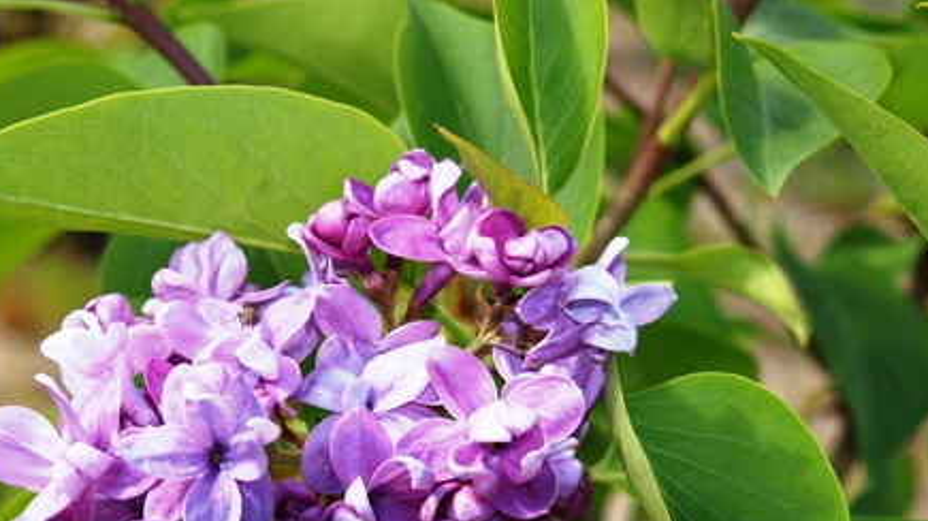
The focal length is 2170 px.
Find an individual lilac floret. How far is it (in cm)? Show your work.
Location: (502, 434)
Edge pixels: (429, 374), (579, 475)
Span in pixels = sqrt((579 - 429)**2 + (475 - 374)**2) = 181 px
Actual span ~ 2.0 cm
Distance = focal length * actual span / span in pixels = 2170 * 2.0 / 181 = 24.0 cm
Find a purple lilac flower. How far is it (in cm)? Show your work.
Location: (592, 310)
Edge pixels: (528, 353), (670, 287)
Span in pixels = sqrt((670 - 528)**2 + (353 - 287)**2) = 157 px
Actual span ~ 1.8 cm
Distance = focal length * actual span / span in pixels = 2170 * 1.8 / 157 = 24.9 cm
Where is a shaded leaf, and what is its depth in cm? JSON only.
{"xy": [161, 163], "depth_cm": 26.5}
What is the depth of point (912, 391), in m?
0.41
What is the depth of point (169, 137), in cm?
26.3
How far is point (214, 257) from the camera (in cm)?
27.0
